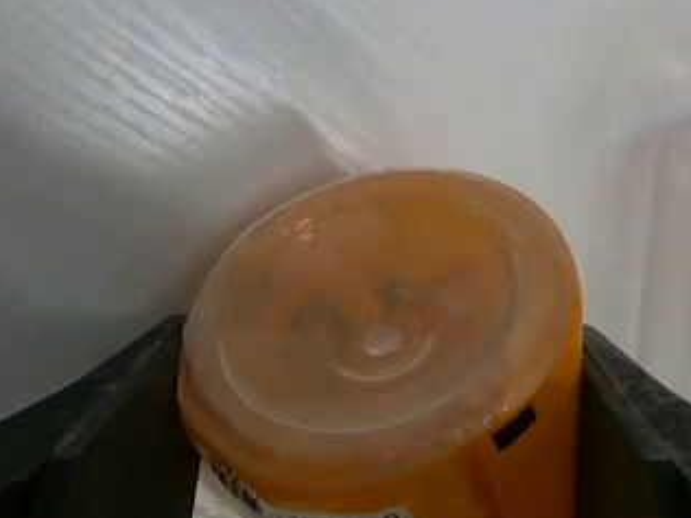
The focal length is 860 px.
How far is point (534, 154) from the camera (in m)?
0.192
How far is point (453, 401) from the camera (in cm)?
11.0
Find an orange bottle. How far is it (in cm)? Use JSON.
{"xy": [385, 333], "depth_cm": 12.2}
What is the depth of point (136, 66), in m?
0.134
